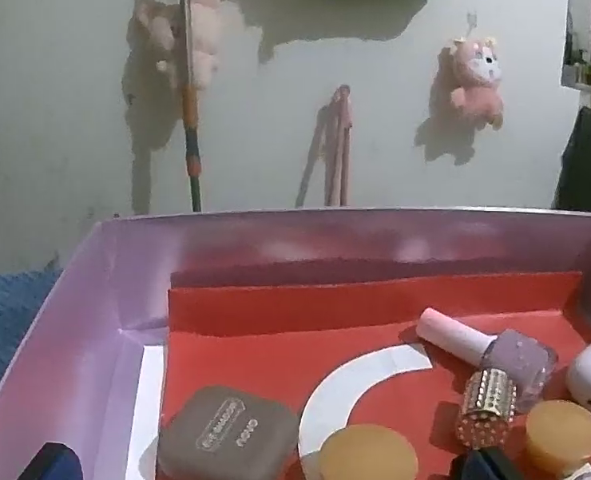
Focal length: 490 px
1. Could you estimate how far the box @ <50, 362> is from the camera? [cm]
16.2
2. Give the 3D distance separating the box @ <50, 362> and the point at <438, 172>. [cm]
133.8
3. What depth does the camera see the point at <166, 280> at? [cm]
25.7
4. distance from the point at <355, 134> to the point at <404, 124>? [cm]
14.0
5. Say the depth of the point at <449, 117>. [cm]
131.4
